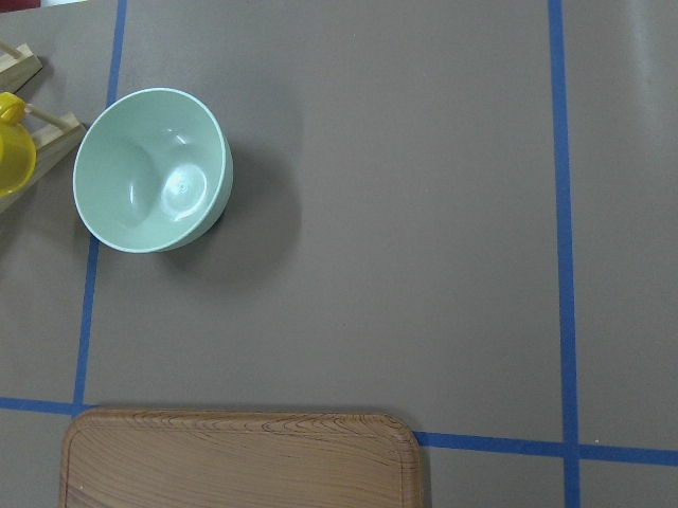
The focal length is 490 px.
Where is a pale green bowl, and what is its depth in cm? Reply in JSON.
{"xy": [154, 163], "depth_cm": 44.2}
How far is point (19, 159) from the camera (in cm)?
42.1
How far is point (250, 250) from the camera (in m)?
0.417
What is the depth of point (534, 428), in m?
0.346
